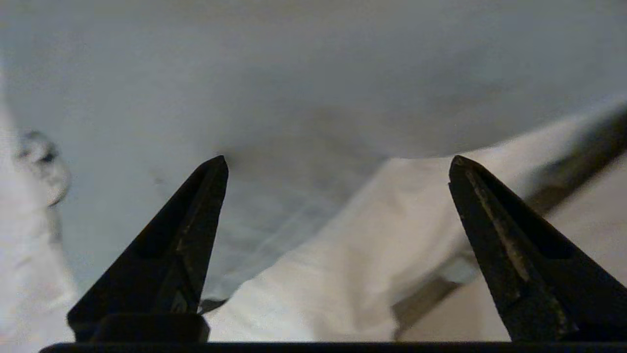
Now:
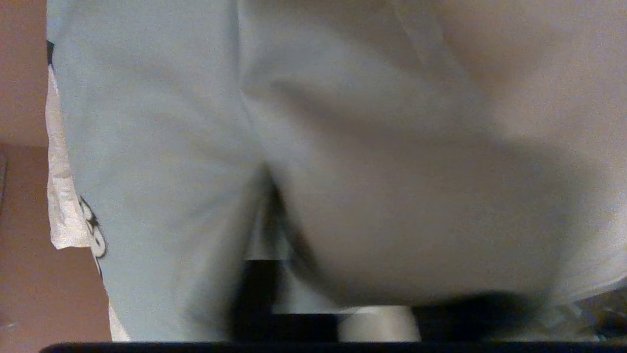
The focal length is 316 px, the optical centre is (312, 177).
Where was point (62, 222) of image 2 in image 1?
out of view
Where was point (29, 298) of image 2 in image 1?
out of view
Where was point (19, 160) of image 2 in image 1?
out of view
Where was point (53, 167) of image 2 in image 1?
out of view
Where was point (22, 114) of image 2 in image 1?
out of view
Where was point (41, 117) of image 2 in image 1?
out of view
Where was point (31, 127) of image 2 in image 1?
out of view
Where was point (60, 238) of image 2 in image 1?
out of view
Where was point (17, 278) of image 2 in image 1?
out of view
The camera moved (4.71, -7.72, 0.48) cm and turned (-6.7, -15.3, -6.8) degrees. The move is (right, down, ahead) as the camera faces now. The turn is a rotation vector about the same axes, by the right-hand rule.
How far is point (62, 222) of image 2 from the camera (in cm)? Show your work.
Same point in image 1: out of view, so can't triangulate
Depth by eye ≈ 138.2 cm
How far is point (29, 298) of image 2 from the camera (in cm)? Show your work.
Same point in image 1: out of view, so can't triangulate
Depth by eye ≈ 197.3 cm
